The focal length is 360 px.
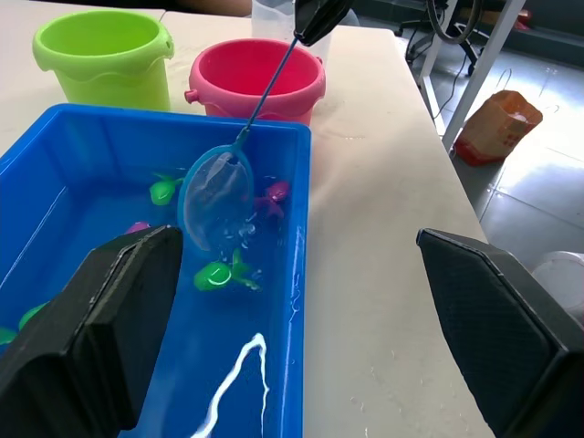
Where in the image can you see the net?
(216, 199)

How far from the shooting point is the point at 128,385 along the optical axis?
2.53 inches

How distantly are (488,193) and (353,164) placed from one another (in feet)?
4.044

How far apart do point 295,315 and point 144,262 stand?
0.089m

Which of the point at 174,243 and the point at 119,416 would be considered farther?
the point at 174,243

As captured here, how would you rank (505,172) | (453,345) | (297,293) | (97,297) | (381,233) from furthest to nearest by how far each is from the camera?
(505,172), (381,233), (297,293), (453,345), (97,297)

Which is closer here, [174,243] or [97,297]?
[97,297]

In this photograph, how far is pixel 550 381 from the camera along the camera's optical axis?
0.057 m

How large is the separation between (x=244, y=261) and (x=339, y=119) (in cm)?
23.9

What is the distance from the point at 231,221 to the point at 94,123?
5.05 inches

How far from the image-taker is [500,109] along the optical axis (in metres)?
1.291

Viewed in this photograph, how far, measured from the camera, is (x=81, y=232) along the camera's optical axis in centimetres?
25.3

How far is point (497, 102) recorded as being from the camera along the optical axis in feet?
4.481

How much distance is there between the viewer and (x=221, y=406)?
17.2 centimetres

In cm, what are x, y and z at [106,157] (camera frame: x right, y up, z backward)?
(-13.9, 4.8, -27.0)

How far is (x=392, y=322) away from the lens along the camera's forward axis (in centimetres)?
22.4

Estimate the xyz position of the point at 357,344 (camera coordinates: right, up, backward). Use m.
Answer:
(0.040, -0.073, -0.211)

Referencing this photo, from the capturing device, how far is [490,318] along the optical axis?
0.227 ft
